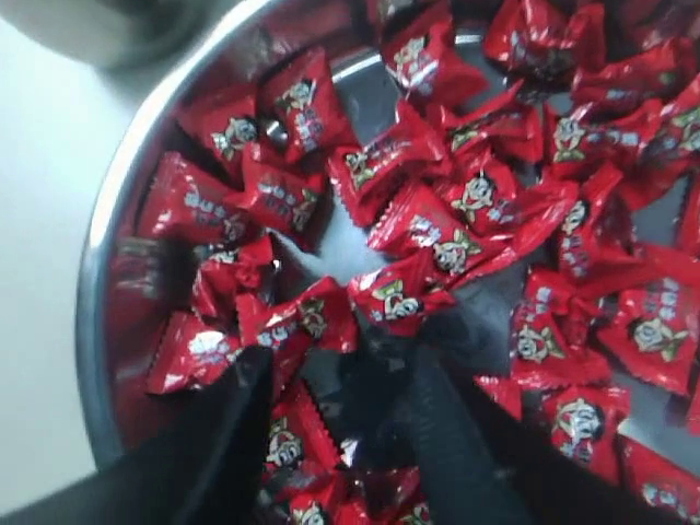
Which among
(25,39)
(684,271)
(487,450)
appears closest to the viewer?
(487,450)

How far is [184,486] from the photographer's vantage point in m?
0.066

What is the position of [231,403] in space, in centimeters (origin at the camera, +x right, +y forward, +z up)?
(-1.9, 8.9, -2.7)

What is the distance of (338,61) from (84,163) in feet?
0.373

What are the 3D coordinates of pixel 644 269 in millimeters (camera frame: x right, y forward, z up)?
(89, 164, -8)

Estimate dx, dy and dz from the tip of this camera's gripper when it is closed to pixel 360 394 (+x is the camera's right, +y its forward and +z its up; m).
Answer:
(0.005, 0.072, -0.022)

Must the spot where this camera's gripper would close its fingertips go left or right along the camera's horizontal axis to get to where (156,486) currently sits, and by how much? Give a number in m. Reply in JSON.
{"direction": "left", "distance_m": 0.023}

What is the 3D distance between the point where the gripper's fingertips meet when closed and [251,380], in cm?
3.0

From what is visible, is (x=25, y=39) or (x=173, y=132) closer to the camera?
(x=173, y=132)

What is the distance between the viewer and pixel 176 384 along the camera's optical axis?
17.7cm

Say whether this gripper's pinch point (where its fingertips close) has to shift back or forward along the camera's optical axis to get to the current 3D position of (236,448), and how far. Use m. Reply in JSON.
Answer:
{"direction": "back", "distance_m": 0.034}

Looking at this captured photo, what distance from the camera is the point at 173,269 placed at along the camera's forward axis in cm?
19.7

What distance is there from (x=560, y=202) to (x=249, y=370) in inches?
4.56

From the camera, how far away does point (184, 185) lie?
18.5 centimetres

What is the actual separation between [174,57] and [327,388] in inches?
5.76

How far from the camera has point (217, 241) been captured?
192 mm

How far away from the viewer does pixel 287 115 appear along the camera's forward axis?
0.196m

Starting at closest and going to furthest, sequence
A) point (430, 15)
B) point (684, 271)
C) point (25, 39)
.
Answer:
point (684, 271) < point (430, 15) < point (25, 39)

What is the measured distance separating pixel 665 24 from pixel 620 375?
112mm

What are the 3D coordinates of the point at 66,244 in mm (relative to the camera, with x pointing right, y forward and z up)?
(-115, 221, -1)

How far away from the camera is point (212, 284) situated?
0.186m

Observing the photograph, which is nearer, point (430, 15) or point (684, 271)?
point (684, 271)

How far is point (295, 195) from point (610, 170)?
0.100 metres

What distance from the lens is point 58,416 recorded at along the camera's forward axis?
20.9 centimetres

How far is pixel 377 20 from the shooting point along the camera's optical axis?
0.196 m

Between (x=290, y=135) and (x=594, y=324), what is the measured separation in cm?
12.0
